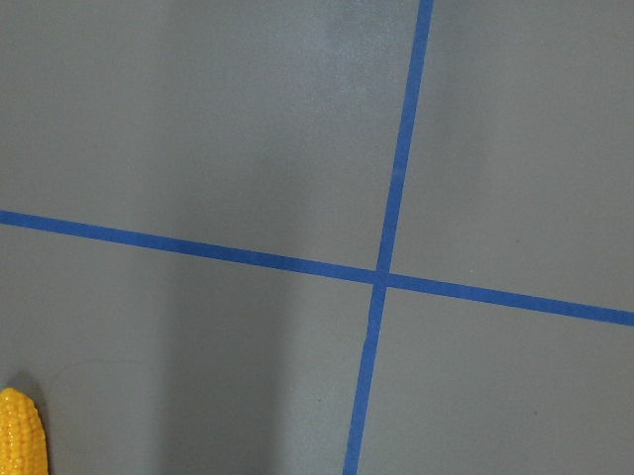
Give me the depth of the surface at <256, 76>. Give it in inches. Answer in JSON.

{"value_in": 13.4}

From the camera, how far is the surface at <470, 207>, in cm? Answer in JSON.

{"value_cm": 33.5}

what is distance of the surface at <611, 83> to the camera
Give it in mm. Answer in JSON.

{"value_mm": 334}

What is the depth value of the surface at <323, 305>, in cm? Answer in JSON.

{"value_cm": 33.6}

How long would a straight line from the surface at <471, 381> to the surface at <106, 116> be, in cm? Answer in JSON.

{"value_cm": 33.3}

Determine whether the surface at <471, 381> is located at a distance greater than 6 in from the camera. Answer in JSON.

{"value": true}

